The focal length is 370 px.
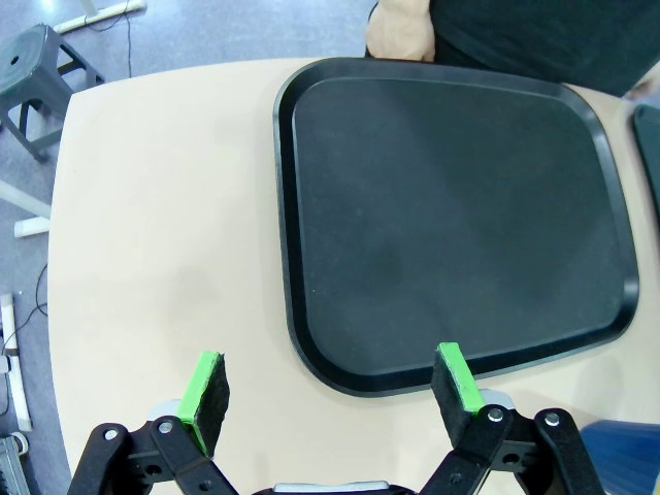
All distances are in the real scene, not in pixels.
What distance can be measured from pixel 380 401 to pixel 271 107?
0.241m

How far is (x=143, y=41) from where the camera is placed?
3.928ft

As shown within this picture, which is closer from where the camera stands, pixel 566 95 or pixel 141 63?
pixel 566 95

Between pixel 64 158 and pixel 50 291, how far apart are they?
0.113m

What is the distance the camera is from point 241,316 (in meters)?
0.253

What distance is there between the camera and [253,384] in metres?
0.245

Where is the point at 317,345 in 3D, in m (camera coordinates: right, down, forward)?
(-0.009, 0.064, 0.252)

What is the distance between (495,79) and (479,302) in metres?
0.214

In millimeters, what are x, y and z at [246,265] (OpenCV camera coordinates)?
(-58, 9, 259)

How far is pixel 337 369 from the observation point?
250mm

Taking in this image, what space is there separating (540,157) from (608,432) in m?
0.262

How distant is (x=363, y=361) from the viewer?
254mm

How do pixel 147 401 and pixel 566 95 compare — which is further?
pixel 566 95

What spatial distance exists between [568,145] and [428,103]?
0.517ft

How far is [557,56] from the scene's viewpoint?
31.9cm

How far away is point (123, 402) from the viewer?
23.0 centimetres

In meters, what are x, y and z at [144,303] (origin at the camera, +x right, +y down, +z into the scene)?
(-0.133, 0.036, 0.245)

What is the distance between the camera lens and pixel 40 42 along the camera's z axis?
29.67 inches

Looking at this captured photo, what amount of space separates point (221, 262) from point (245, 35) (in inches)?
51.84

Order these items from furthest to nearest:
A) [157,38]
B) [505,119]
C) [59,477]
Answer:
[157,38] → [59,477] → [505,119]

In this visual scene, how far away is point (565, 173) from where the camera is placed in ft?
1.001

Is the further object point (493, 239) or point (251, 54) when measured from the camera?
point (251, 54)

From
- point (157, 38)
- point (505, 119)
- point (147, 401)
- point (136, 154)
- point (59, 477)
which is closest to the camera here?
point (147, 401)
